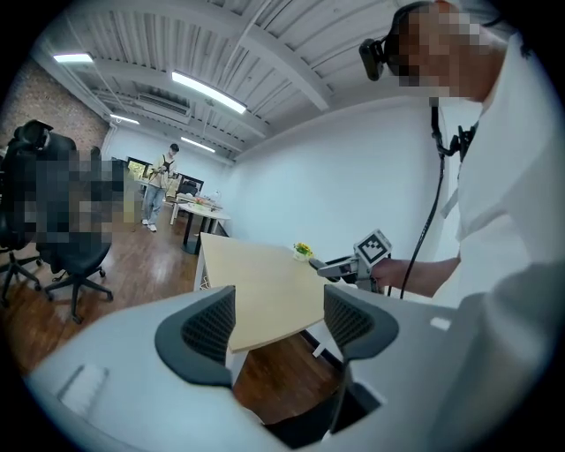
The table at [264, 287] further away than point [185, 258]?
1) No
2) Yes
Answer: 1) No
Point [302, 225] or point [333, 252], farther from camera?
1) point [333, 252]
2) point [302, 225]
Answer: 2) point [302, 225]
When you look at this picture and think about how far things are from the camera, which would you say is nearer, point [297, 141] or point [203, 169]?
1) point [297, 141]
2) point [203, 169]
Answer: 1) point [297, 141]
Judging by depth only, is point [343, 170] nearer to the viewer than point [277, 198]?
1) Yes
2) No
Answer: 1) Yes
How far does point [297, 141] sit from the table at [264, 287]?
1) 4.6 m
2) 2.3 m
3) 9.2 m
Answer: 2) 2.3 m
What is the Euclidean distance between point [203, 169] and point [277, 198]?
1) 3.4 m
2) 5.2 m
Answer: 2) 5.2 m
Estimate the true distance between point [333, 252] and point [343, 170].
1) 0.9 m
2) 1.4 m
3) 0.5 m
4) 2.3 m
Answer: 1) 0.9 m
